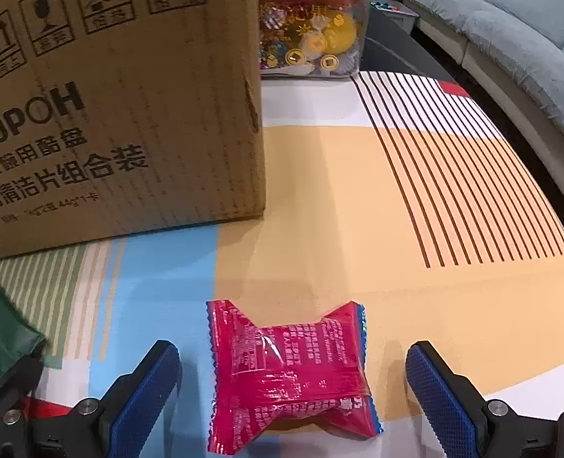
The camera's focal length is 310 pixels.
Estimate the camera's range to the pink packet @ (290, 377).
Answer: Its depth is about 8.5 cm.
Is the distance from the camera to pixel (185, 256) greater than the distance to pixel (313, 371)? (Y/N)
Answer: Y.
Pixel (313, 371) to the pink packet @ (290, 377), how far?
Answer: The distance is about 0.8 cm.
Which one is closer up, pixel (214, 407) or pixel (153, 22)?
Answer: Pixel (153, 22) is closest.
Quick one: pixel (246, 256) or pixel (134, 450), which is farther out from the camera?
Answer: I'd go with pixel (246, 256).
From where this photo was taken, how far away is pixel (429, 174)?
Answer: I'd say 18.4 cm.
